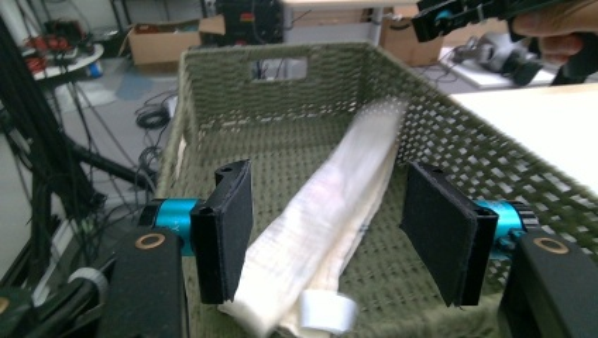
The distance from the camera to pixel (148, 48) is 2230 mm.
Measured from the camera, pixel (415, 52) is 2438 mm away.
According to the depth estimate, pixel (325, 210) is 299 mm from the camera.
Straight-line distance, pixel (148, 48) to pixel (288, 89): 2220 mm.
